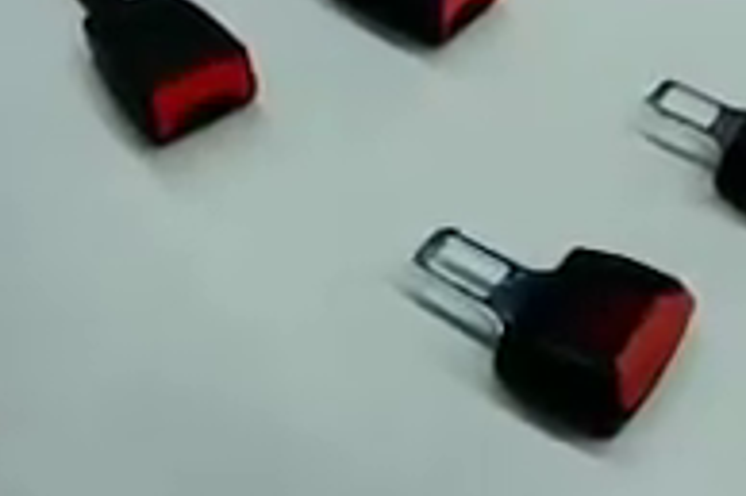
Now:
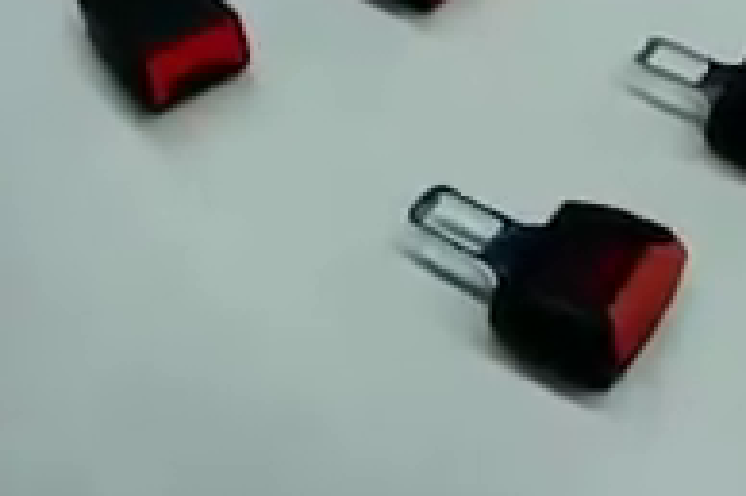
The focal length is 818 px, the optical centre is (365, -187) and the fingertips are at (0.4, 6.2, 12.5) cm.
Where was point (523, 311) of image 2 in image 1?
[530, 358]
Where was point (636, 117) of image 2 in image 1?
[646, 161]
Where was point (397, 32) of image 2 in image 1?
[407, 67]
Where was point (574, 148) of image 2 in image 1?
[583, 191]
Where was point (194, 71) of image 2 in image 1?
[200, 103]
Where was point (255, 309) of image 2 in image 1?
[259, 348]
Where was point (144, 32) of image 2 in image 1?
[150, 62]
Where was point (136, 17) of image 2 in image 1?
[142, 46]
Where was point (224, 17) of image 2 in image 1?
[232, 50]
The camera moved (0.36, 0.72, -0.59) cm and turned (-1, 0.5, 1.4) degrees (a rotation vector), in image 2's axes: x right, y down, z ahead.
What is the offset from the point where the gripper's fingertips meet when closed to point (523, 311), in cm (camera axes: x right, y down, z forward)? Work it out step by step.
Match in image 1: (530, 358)
Lens distortion: too large to triangulate
Estimated depth ≈ 19.7 cm
Right of the camera ≈ 4.5 cm
Down from the camera ≈ 14.1 cm
From the fingertips = (right, down, depth) - fingertips = (4.5, 14.1, 19.7) - (0.4, 6.2, 12.5) = (4.1, 7.9, 7.2) cm
Would closing now pinch that exact spot? no
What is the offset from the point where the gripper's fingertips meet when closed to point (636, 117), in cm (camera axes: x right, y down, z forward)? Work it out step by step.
Match in image 1: (646, 161)
Lens distortion: too large to triangulate
Estimated depth ≈ 29.1 cm
Right of the camera ≈ 10.6 cm
Down from the camera ≈ 11.9 cm
From the fingertips = (right, down, depth) - fingertips = (10.6, 11.9, 29.1) - (0.4, 6.2, 12.5) = (10.2, 5.7, 16.6) cm
Would closing now pinch that exact spot? no
